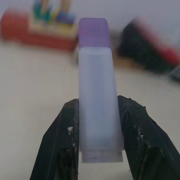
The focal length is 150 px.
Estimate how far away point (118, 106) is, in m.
0.088
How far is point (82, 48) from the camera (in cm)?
10.8
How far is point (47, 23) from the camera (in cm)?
37.3
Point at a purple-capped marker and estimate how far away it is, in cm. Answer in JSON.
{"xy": [96, 94], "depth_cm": 9.1}
